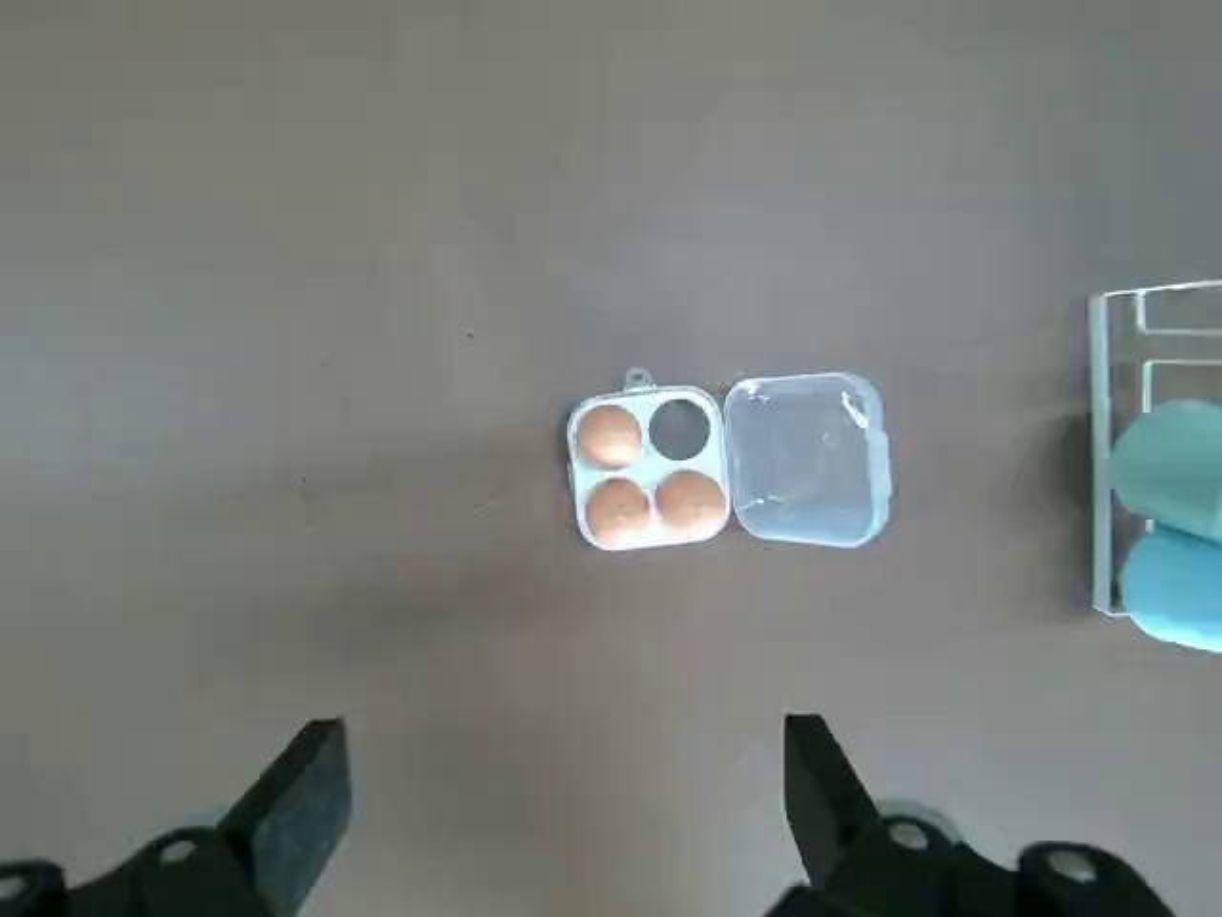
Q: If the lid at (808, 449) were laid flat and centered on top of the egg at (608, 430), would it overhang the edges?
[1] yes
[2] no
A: [1]
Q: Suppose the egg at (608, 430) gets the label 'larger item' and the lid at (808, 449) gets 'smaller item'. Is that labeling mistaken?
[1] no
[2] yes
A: [2]
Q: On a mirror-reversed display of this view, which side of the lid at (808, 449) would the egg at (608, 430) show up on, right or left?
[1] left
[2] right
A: [2]
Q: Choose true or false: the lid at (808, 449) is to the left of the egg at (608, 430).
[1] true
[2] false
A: [2]
